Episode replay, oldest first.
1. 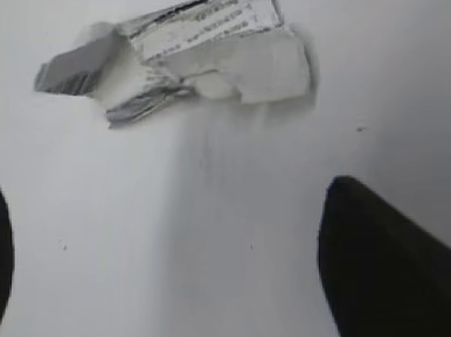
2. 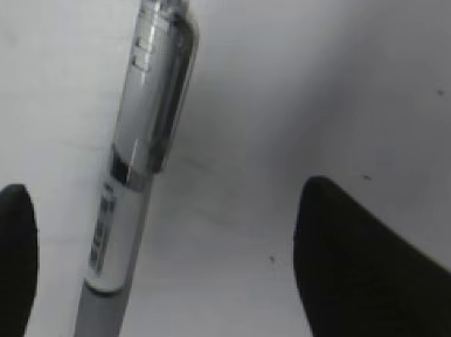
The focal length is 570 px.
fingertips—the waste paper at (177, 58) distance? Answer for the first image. It measures 0.092 m.
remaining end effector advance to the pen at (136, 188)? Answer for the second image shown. Approximately 0.036 m.
